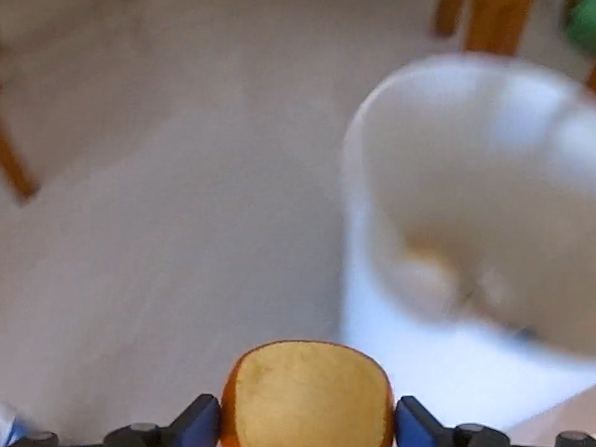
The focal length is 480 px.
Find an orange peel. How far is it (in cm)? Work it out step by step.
Location: (308, 432)
Opposite edges: (220, 428), (393, 434)
Size in pixels = sqrt((393 - 220)^2 + (434 - 428)^2) = 173 px
True size: about 4.8 cm
Distance from the camera = focal length * true size / size in pixels = 480 * 4.8 / 173 = 13.3 cm
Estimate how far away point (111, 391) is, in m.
0.44
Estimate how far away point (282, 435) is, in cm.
12.4
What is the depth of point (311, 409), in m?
0.13
